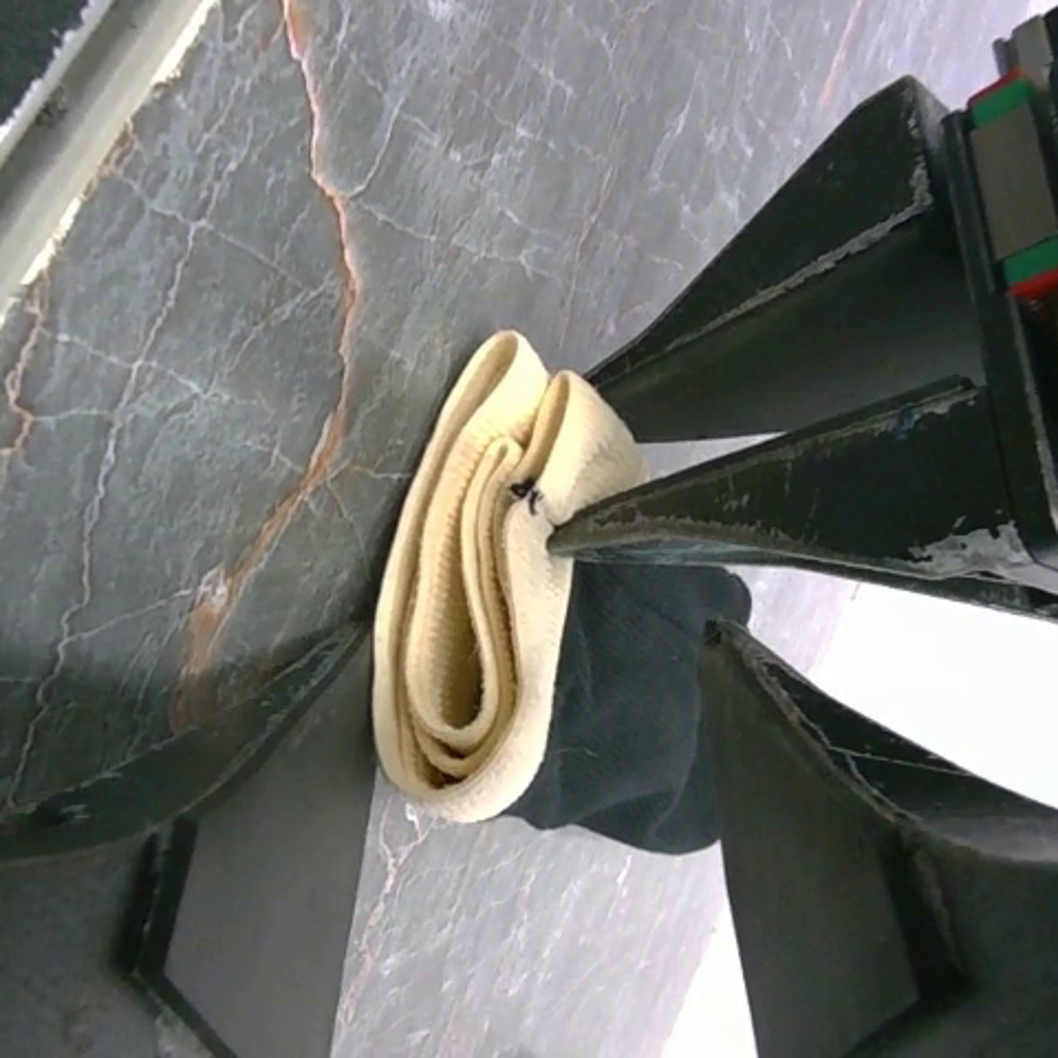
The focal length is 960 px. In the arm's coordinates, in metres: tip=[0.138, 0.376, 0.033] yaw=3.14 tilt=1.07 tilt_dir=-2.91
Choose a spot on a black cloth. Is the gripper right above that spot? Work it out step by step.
Black cloth: at (620, 783)
Where the gripper would land: (534, 637)
Gap right in the image ~ 0.027 m
Gap up in the image ~ -0.067 m
Image right, in the arm's axes = (cos(yaw), sin(yaw)) = (cos(3.14), sin(3.14)) = (-1.000, 0.002)
Image up, in the arm's axes = (-sin(yaw), cos(yaw)) = (-0.002, -1.000)
Move = gap right * image right + gap up * image up = 0.027 * (-1.000, 0.002) + (-0.067) * (-0.002, -1.000) = (-0.027, 0.067) m
Target = tip + move = (0.138, 0.376) + (-0.027, 0.067) = (0.111, 0.443) m
Length of the move = sqrt((-0.027)**2 + 0.067**2) = 0.072 m
Lined up (within 0.02 m)? 0.072 >= 0.02, so no
